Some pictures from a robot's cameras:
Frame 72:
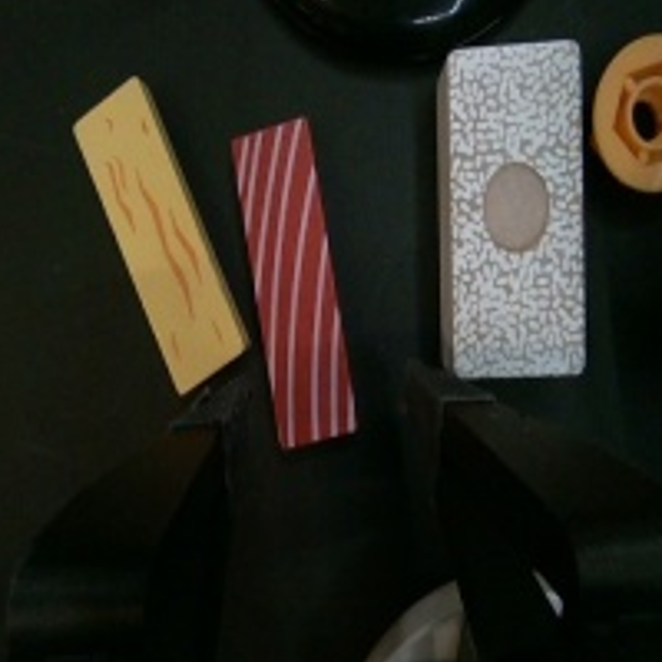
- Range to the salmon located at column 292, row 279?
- Around 5.8in.
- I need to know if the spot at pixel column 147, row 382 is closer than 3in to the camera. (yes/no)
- No
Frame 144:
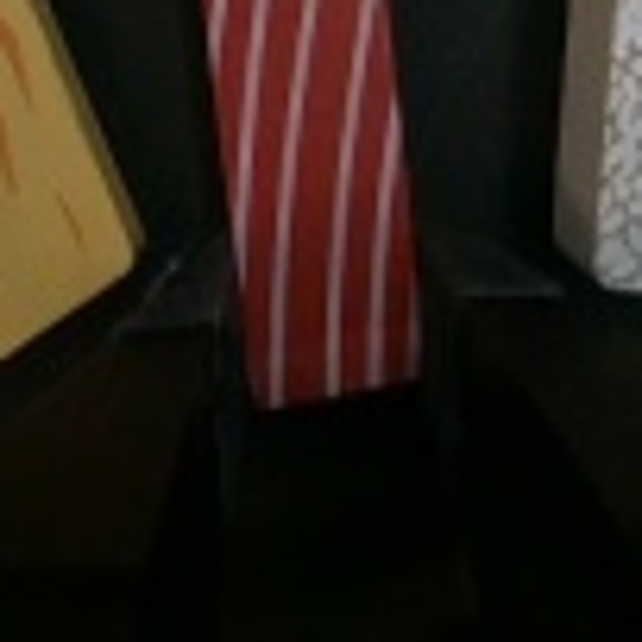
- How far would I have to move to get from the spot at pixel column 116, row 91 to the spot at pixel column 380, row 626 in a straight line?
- Straight line: 2.8in.
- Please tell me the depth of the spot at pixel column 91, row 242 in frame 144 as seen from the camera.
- About 4.9in.
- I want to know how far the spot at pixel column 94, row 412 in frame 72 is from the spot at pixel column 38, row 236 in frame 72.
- Approximately 1.8in.
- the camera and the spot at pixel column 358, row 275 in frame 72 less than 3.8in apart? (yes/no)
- No
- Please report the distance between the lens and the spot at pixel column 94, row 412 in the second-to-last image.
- 6.3in or so.
